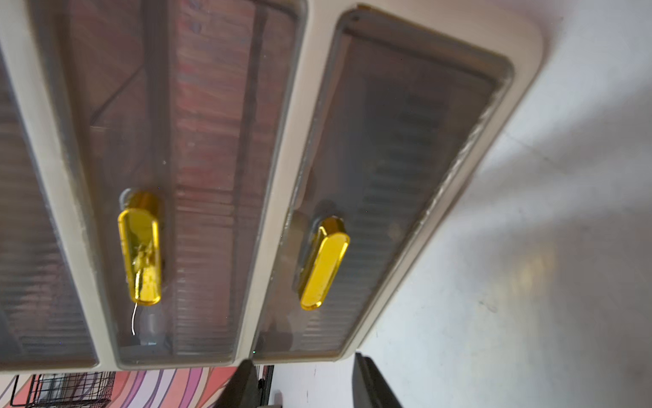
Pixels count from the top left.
<question>Measured from the camera, is the bottom drawer at (400, 154) farther than the spot at pixel (168, 96)? Write 1 for yes and 0 for no.</question>
<answer>1</answer>
<question>Can you tell how far the spot at pixel (422, 31) is from the camera? Give it in millimetres.</question>
<answer>94 millimeters</answer>
<question>The spot at pixel (145, 116) from the bottom drawer at (400, 154), distance? Give it in millimetres.</question>
<answer>93 millimeters</answer>
<question>How far off is the spot at pixel (641, 18) from whoever took this picture? Give it in millimetres.</question>
<answer>87 millimeters</answer>
<question>How distant is the spot at pixel (334, 214) from the spot at pixel (422, 31)? Give it in millimetres.</question>
<answer>71 millimeters</answer>
<question>What's the depth to the spot at pixel (145, 116)? Give it in millimetres.</question>
<answer>89 millimeters</answer>
<question>I want to know how far the spot at pixel (164, 227) is from the camera. Give it in millimetres.</question>
<answer>111 millimeters</answer>
<question>From where this photo was taken, how far away is the spot at pixel (334, 214)? Give it in millimetres.</question>
<answer>129 millimeters</answer>
